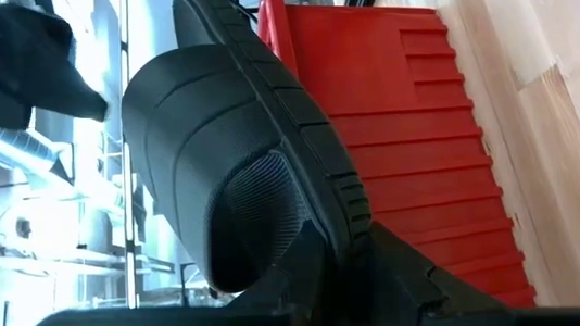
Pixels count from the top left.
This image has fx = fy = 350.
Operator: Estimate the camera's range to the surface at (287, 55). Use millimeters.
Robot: 331 mm.
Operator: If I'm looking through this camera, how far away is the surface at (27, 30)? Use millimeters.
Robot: It's about 212 mm away.
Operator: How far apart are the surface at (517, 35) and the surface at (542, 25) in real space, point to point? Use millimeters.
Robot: That's roughly 27 mm.
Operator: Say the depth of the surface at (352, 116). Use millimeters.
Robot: 326 mm or so.
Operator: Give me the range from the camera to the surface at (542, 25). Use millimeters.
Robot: Maybe 271 mm.
